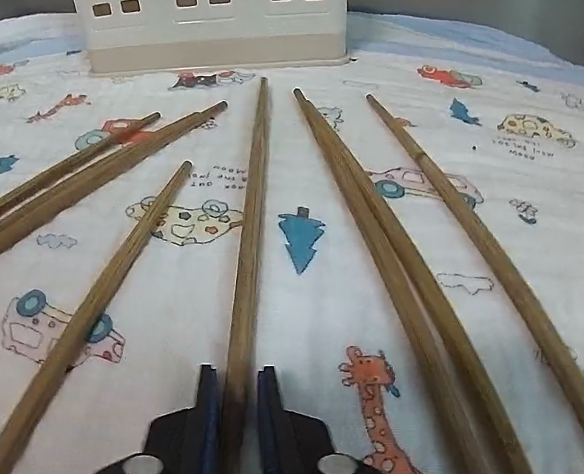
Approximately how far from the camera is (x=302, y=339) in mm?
140

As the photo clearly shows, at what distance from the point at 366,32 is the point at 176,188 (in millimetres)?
245

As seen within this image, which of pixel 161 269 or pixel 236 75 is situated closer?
pixel 161 269

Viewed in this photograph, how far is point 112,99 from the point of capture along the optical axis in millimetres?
269

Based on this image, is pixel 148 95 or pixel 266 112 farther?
pixel 148 95

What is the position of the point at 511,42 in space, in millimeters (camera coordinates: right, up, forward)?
(208, 181, 361)

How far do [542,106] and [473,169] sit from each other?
0.119 m

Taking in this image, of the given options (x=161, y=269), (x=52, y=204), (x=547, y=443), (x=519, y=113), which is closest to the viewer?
(x=547, y=443)

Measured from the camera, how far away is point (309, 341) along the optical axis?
13.9 cm

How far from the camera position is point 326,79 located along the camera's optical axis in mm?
283

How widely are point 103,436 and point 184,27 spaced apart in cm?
25.9

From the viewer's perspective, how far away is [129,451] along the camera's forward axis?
110 millimetres

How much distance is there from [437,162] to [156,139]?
0.140m

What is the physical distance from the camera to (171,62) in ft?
0.966

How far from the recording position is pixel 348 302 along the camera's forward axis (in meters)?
0.150

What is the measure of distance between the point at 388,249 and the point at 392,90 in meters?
0.148

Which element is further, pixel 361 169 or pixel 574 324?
pixel 361 169

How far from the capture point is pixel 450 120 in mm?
246

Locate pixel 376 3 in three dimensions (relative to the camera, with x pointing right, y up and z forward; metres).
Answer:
(0.081, 0.211, 0.369)

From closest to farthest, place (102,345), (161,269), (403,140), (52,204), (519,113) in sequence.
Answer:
(102,345) < (161,269) < (52,204) < (403,140) < (519,113)

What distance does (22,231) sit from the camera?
0.573 feet

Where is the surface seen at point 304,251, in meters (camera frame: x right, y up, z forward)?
(0.005, -0.005, 0.167)

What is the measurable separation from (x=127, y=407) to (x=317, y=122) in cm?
16.8
